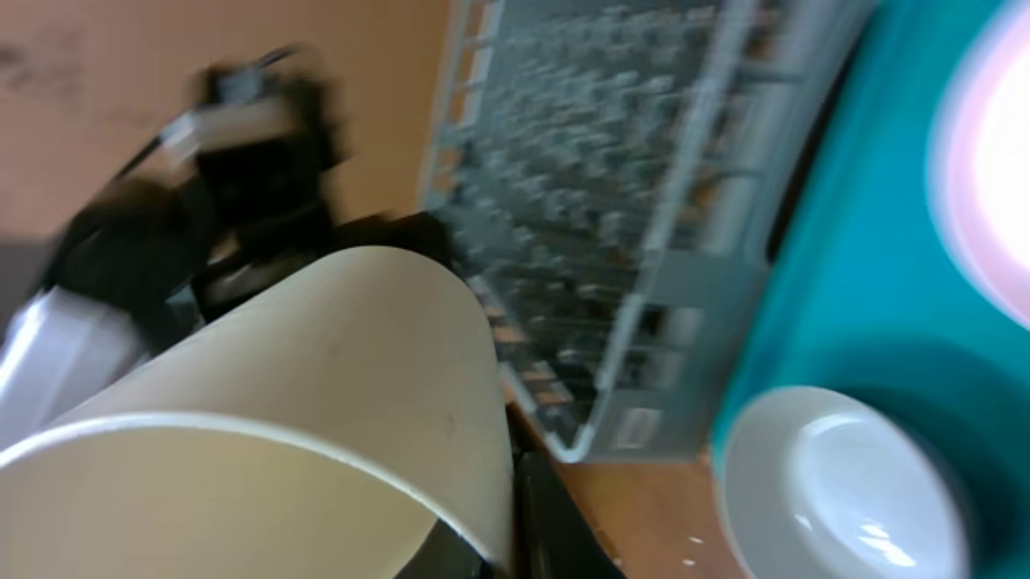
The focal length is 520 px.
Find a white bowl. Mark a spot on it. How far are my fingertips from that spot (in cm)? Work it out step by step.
Where the fingertips would meet: at (509, 479), depth ≈ 9.5 cm
White bowl: at (839, 509), depth ≈ 28.6 cm
Forward = object depth - fingertip depth = 28.6 - 9.5 = 19.1 cm
Right of the fingertips ≈ 18.2 cm
Down from the fingertips ≈ 8.8 cm
Total distance = √(forward² + right² + down²) = √(19.1² + 18.2² + 8.8²) = 27.8 cm
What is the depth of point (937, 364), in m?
0.252
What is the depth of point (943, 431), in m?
0.248
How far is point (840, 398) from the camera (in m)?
0.263
